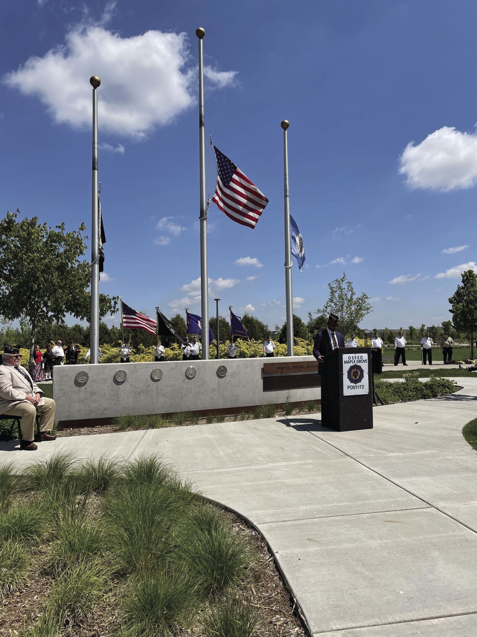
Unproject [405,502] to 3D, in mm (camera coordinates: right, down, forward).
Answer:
(1601, 1758, 4039)

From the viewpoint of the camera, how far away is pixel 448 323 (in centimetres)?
7988

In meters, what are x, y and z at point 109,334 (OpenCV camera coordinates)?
(-14.29, 1.82, 46.75)

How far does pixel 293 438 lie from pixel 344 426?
3.36 feet

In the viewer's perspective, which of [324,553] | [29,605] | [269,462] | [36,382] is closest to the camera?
[29,605]

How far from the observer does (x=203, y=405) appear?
8.95 meters

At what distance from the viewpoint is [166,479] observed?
14.5 ft

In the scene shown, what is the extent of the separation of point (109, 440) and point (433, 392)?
851cm

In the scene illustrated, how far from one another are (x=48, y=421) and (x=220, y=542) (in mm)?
5270

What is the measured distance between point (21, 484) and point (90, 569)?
2028 mm

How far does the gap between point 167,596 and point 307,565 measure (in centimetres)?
106

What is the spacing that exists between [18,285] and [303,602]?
22.3 meters

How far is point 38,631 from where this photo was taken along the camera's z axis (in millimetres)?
2230

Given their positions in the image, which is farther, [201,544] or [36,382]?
[36,382]

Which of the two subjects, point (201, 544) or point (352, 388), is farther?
point (352, 388)

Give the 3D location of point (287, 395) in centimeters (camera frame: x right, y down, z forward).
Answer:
(113, 180, 984)

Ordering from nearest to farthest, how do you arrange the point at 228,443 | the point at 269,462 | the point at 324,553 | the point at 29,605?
1. the point at 29,605
2. the point at 324,553
3. the point at 269,462
4. the point at 228,443

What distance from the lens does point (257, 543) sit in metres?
3.32

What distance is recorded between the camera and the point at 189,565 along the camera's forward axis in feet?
9.18

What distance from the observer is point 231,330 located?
20.0 meters

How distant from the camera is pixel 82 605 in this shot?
2459mm

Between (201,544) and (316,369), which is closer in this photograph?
(201,544)

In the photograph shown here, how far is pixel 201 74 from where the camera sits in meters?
10.6
